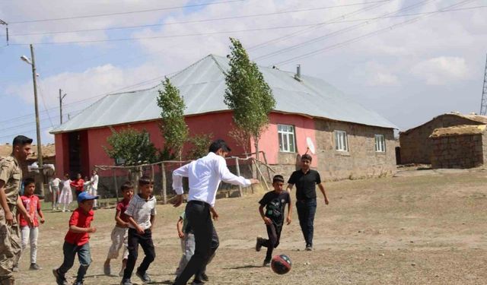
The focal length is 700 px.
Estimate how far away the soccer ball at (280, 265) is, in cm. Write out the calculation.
Edge pixels: (270, 264), (291, 264)
Real size ≈ 30.0 cm
Size in pixels = 291 - 270 = 21 px
Depth = focal length * real size / size in pixels = 700 * 30.0 / 21 = 1000.0 cm
